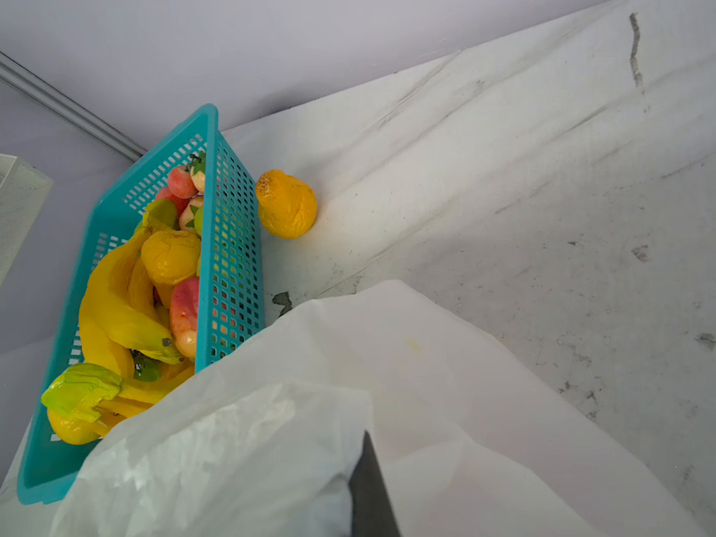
Q: Give me the range from the camera to pixel x=401, y=260. (Unit: inches) Format: JSON
A: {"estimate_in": 12}
Q: Give me the range from the camera to pixel x=463, y=119. (Unit: inches) Format: JSON
A: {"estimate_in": 13}
Q: Give me the range from the camera to pixel x=39, y=521. (Unit: inches) Format: JSON
A: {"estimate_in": 18}
Q: Give me the range from the camera to pixel x=139, y=391. (Unit: inches) Format: JSON
A: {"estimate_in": 10}
